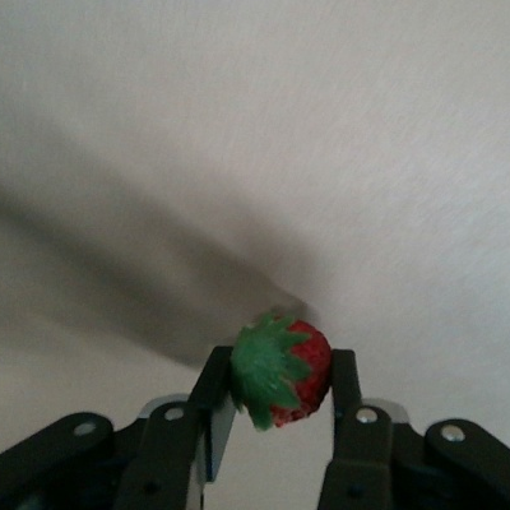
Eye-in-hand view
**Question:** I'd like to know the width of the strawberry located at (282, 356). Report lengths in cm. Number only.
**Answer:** 3

